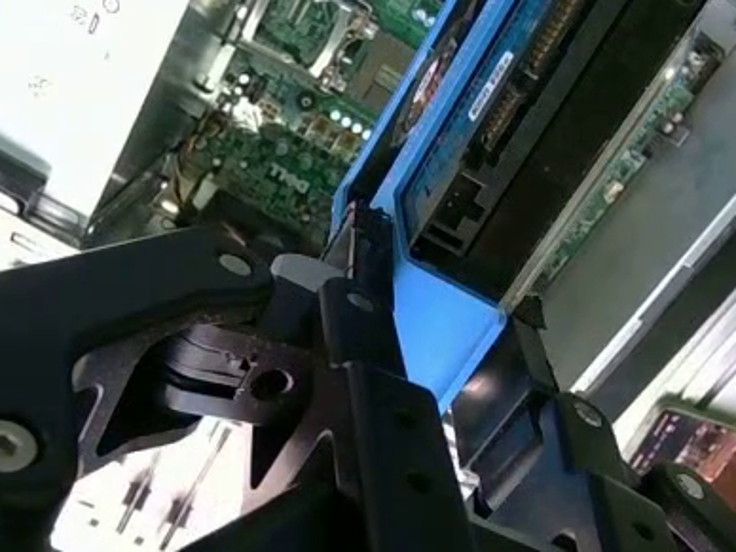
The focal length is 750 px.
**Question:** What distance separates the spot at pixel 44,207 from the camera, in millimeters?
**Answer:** about 336 millimetres

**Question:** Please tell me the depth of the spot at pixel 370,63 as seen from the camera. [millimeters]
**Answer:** about 450 millimetres

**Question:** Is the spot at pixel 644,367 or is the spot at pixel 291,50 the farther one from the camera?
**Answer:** the spot at pixel 291,50

